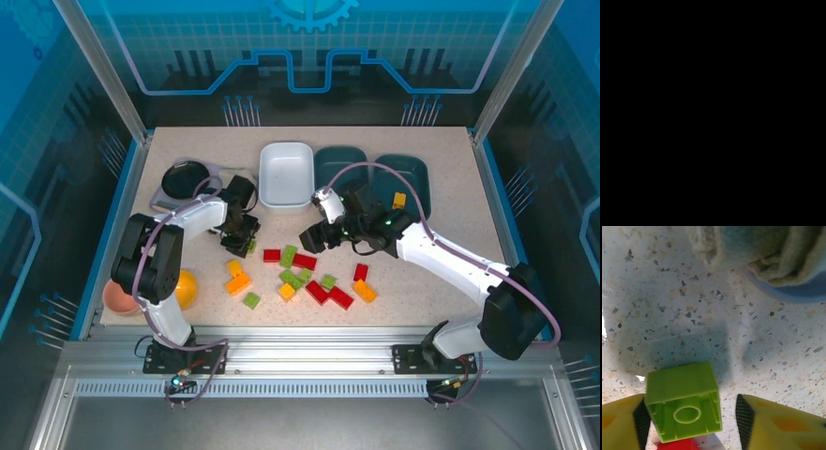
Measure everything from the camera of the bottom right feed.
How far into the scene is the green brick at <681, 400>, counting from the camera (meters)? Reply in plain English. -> The green brick at <681, 400> has a depth from the camera of 0.085 meters.
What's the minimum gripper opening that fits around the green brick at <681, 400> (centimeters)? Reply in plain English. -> A grasp on the green brick at <681, 400> requires a jaw opening of about 3.1 centimeters.
